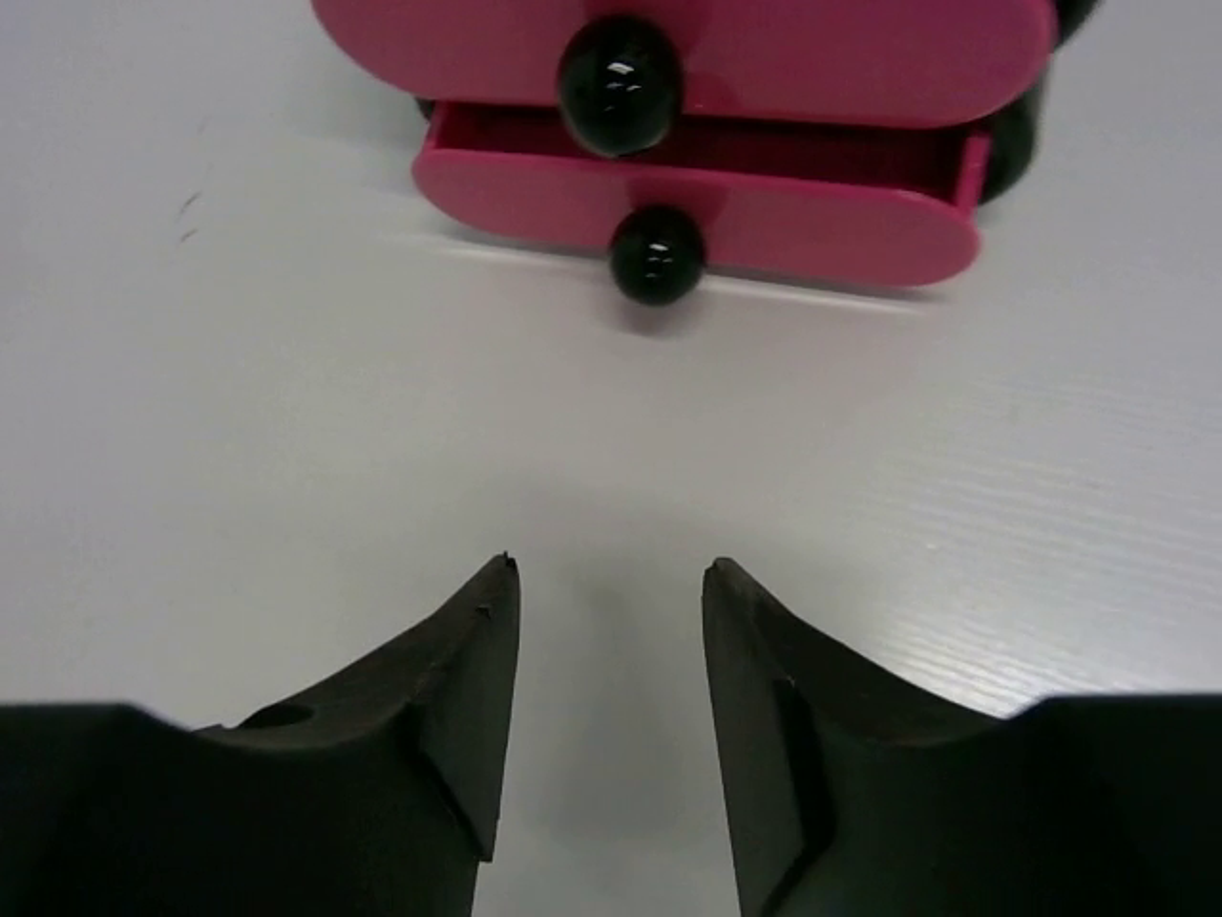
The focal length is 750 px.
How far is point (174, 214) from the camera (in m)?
0.329
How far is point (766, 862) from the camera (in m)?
0.089
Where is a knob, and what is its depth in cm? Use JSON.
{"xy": [621, 71], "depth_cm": 16.4}
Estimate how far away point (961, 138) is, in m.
0.201
